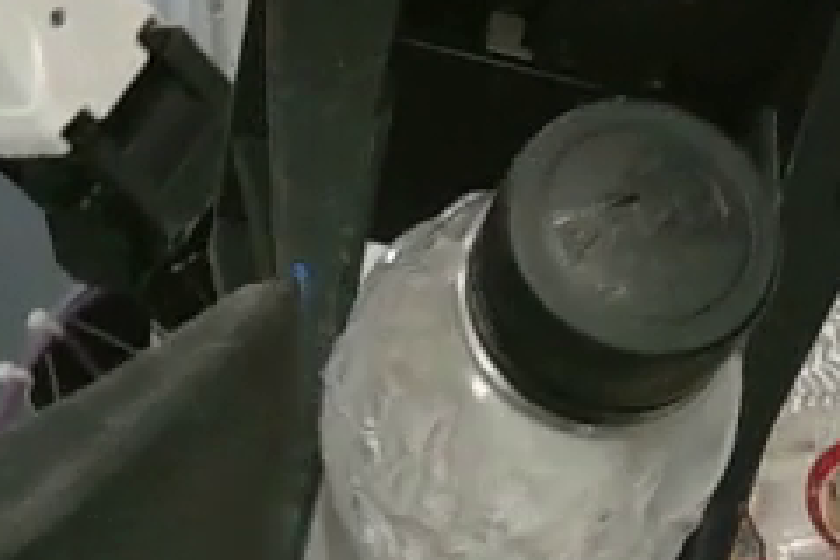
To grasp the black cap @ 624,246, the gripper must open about 2.7 centimetres.
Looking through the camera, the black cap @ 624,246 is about 13.6 centimetres away.
